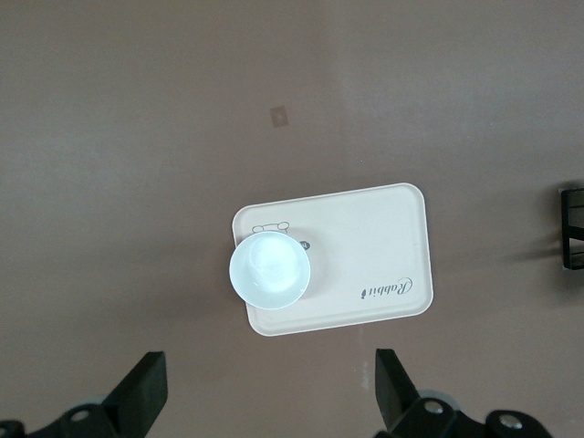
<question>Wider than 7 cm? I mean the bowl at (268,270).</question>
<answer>yes</answer>
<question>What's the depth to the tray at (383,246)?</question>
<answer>The tray at (383,246) sits about 57.2 cm away.</answer>
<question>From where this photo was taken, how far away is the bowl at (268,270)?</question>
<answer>The bowl at (268,270) sits about 56.2 cm away.</answer>
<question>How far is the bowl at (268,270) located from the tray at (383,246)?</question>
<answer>Just about 18.9 cm.</answer>
